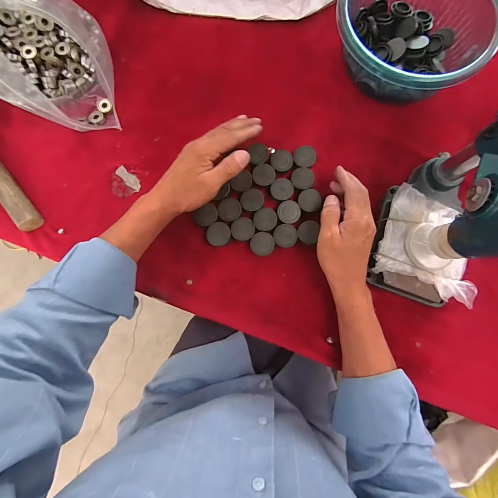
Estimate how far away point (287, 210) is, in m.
0.377
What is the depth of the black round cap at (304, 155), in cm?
40.3
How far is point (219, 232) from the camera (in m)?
0.374
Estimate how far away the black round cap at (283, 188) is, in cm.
38.9
